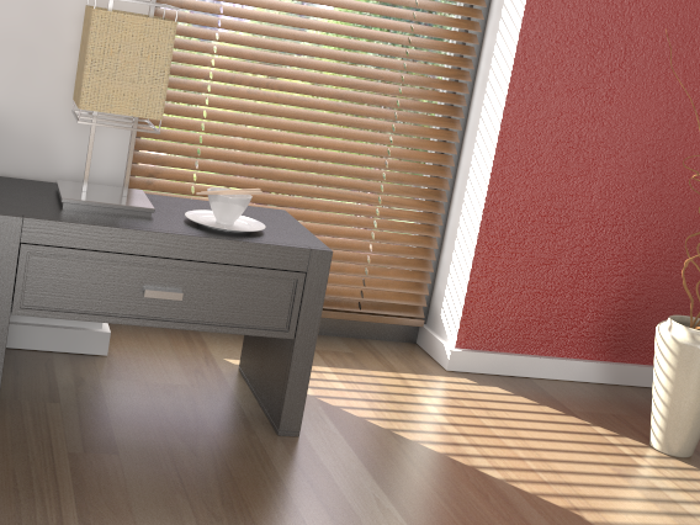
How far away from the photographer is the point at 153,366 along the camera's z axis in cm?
267

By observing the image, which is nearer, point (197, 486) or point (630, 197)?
point (197, 486)

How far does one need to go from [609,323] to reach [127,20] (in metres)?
1.73

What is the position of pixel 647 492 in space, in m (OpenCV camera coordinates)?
(0.65, 0.50, 2.52)

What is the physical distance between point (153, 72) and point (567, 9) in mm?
1244

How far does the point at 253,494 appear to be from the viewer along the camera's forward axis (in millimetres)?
2100

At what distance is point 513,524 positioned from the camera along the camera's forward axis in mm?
2211

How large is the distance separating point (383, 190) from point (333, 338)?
1.50ft

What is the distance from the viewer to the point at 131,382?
8.33 feet

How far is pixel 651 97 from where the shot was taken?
3097mm

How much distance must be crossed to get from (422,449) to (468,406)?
38cm

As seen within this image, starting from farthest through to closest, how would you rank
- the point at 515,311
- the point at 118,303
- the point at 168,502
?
the point at 515,311 → the point at 118,303 → the point at 168,502

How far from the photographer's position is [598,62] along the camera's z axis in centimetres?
302

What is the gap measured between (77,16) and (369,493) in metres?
1.25

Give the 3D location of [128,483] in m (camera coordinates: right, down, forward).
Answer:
(-0.41, 0.41, 2.04)

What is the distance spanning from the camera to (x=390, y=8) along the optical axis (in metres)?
2.99

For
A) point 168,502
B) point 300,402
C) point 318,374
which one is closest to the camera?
point 168,502

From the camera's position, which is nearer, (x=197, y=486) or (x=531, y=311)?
(x=197, y=486)

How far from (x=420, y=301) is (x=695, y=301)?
81cm

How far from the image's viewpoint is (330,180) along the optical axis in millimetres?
3061

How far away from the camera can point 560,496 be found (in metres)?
2.40

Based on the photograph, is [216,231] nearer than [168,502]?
No

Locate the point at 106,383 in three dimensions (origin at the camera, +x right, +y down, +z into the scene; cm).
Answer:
(-56, 28, 250)
